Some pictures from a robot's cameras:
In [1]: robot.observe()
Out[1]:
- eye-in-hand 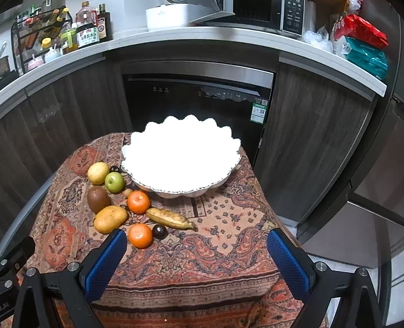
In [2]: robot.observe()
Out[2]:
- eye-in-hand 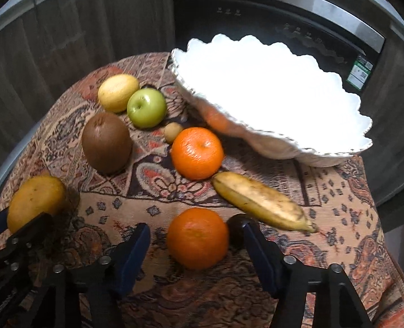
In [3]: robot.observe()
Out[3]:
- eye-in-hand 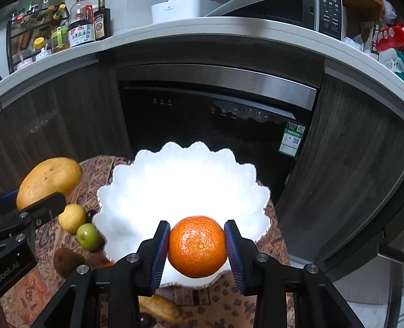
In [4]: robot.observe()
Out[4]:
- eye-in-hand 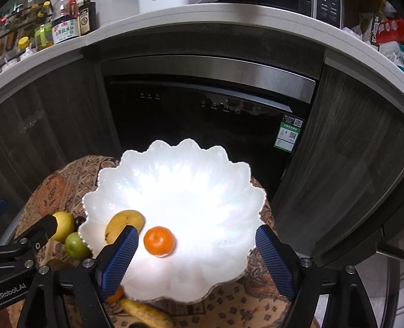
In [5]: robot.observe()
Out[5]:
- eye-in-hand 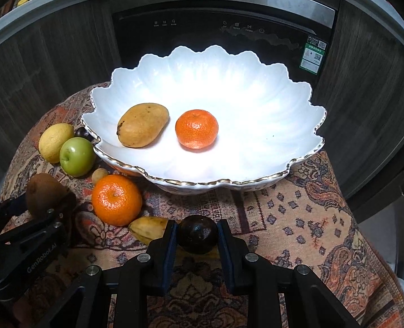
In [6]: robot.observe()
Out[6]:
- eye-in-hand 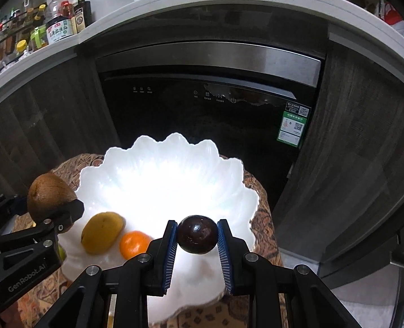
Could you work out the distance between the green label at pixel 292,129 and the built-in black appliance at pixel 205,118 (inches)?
7.3 in
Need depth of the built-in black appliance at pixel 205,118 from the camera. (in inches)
14.9 in
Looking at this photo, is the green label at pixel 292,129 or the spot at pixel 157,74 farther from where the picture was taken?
the spot at pixel 157,74
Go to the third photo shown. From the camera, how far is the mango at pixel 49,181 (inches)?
4.2 in
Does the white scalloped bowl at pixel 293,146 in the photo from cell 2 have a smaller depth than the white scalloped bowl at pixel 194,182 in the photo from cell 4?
yes
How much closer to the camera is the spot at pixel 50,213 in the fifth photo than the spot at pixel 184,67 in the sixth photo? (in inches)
8.7 in
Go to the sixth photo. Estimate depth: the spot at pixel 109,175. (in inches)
11.0 in
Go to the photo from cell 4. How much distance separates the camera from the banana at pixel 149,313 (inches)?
6.0 in
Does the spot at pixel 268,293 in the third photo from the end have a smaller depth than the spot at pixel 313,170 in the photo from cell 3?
yes
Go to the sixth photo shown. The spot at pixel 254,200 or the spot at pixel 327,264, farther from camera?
the spot at pixel 327,264
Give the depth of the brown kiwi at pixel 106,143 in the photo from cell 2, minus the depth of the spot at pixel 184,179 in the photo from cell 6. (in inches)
-6.2 in
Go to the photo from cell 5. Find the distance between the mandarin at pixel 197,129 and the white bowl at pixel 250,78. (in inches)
6.4 in
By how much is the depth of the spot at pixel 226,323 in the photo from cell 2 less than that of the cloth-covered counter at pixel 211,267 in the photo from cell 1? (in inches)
6.7 in
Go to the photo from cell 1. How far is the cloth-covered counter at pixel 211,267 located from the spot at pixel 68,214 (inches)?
13.8 in
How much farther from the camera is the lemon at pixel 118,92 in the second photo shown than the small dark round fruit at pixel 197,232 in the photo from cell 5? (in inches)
3.6 in
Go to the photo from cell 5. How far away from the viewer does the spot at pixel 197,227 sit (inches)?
4.1 in
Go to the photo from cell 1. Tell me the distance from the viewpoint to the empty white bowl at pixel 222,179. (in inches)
12.9 in
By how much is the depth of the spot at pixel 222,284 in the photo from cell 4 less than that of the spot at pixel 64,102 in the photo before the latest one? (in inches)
5.8 in
